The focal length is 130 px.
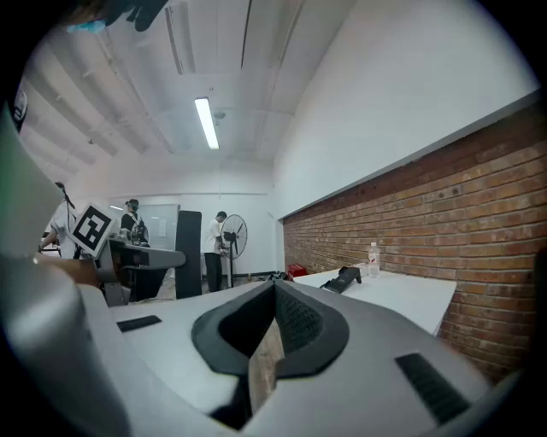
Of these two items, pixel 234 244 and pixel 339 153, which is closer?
pixel 339 153

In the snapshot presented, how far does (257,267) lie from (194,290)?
3139 millimetres

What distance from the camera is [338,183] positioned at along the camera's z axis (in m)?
1.05

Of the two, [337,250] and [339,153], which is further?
[337,250]

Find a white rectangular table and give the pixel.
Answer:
(402, 294)

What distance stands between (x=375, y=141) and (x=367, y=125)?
0.15 m

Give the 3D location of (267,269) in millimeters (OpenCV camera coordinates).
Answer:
(-182, 1331, 3147)

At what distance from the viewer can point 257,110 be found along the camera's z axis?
184.7 centimetres

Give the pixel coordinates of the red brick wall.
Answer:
[445, 222]

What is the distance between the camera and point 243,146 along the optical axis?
2.93 m

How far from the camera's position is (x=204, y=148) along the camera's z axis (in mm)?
2930

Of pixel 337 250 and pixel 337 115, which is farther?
pixel 337 250

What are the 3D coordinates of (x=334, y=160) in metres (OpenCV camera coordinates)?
(0.560, -0.530, 1.079)

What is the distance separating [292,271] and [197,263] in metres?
1.81

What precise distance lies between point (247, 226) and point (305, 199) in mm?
1926

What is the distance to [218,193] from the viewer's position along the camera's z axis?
10.305 ft

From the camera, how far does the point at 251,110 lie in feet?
6.07

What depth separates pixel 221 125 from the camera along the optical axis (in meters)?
2.20

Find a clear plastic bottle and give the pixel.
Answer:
[373, 258]

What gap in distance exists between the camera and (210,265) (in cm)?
225.8
